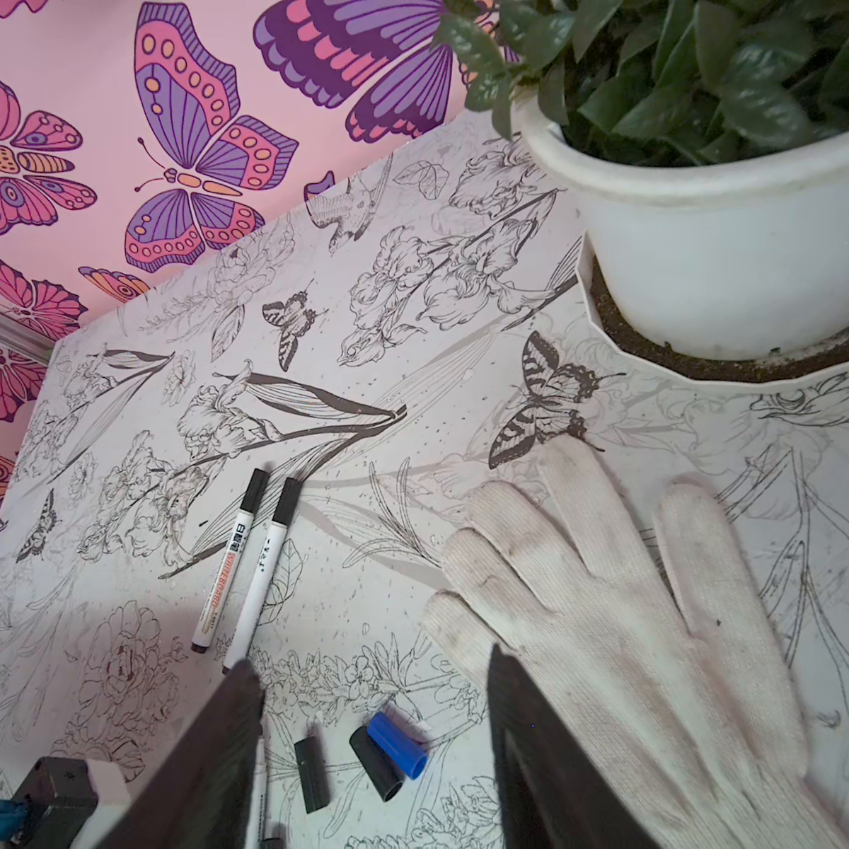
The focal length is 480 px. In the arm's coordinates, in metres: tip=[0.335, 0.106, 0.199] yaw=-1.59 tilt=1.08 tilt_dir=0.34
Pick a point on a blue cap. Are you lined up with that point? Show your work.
Blue cap: pixel (398, 743)
Where the gripper would land if it went straight down: (584, 700)
Offset right in the picture: about -0.099 m
Offset up in the picture: about -0.020 m
Picture right, in the arm's axes = (cos(yaw), sin(yaw)) = (cos(-1.59), sin(-1.59)) = (-0.019, -1.000)
Picture up, in the arm's axes = (-sin(yaw), cos(yaw)) = (1.000, -0.019)
Move = offset right * picture right + offset up * picture up = -0.099 * (-0.019, -1.000) + (-0.020) * (1.000, -0.019) = (-0.018, 0.099) m
Target = tip + move = (0.335, 0.106) + (-0.018, 0.099) = (0.317, 0.205) m
Distance to move = sqrt((-0.018)^2 + 0.099^2) = 0.101 m
Lined up (within 0.02 m)? 0.101 >= 0.02, so no
